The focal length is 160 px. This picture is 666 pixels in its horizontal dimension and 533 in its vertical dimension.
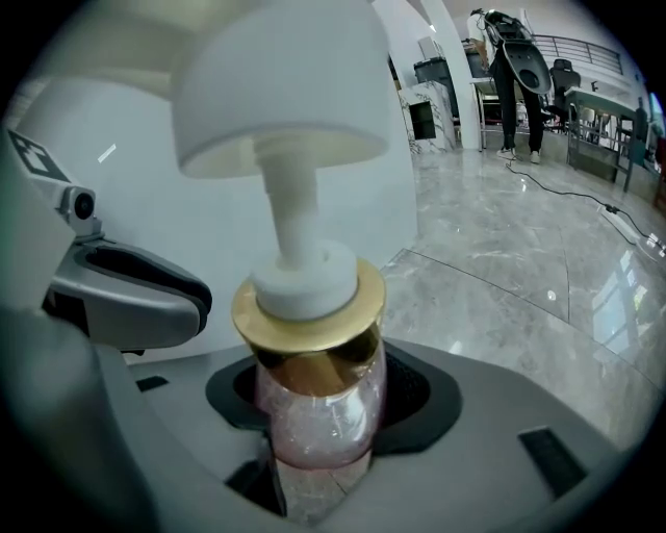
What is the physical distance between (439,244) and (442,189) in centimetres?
43.5

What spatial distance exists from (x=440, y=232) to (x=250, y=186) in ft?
1.52

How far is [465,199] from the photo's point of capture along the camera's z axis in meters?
0.49

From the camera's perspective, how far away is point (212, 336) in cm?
18.0

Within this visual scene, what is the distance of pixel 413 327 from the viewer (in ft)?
0.80

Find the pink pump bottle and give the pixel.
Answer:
(311,343)

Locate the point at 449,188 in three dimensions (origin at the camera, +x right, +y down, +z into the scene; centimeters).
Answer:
(53.0, -34.9, 59.7)

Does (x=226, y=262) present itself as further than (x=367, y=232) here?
No

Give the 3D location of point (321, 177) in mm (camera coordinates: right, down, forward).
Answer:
(-19, -119, 201)

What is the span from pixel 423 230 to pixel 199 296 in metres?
0.51

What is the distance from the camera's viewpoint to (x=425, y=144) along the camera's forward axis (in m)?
1.44

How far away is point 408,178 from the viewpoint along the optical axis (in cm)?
31.5

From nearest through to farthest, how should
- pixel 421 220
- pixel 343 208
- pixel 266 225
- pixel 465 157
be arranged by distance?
pixel 266 225, pixel 343 208, pixel 421 220, pixel 465 157

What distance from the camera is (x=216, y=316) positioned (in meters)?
0.18

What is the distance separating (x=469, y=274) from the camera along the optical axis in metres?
0.27

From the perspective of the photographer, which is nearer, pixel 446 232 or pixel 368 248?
pixel 368 248

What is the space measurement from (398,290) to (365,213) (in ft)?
0.55

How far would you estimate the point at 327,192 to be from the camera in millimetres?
215
